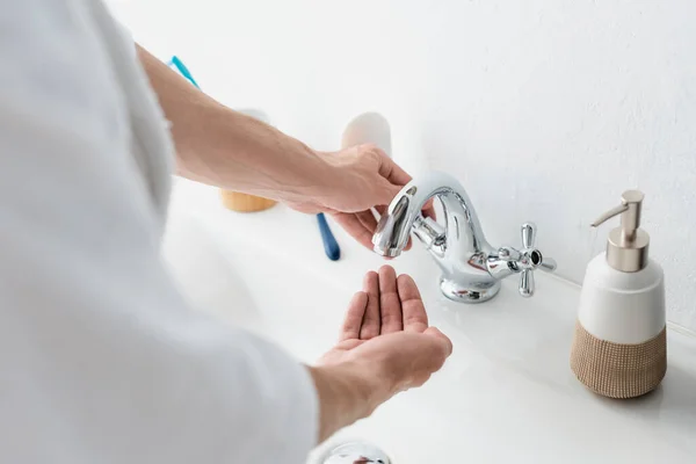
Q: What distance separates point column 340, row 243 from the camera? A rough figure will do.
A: approximately 52 inches
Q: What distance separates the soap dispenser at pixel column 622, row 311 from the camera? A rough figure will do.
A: approximately 41 inches
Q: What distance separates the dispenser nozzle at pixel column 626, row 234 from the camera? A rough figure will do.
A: approximately 40 inches
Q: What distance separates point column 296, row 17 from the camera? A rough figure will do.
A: approximately 51 inches
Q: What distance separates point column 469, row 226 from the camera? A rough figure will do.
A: approximately 46 inches
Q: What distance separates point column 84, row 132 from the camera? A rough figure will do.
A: approximately 28 inches
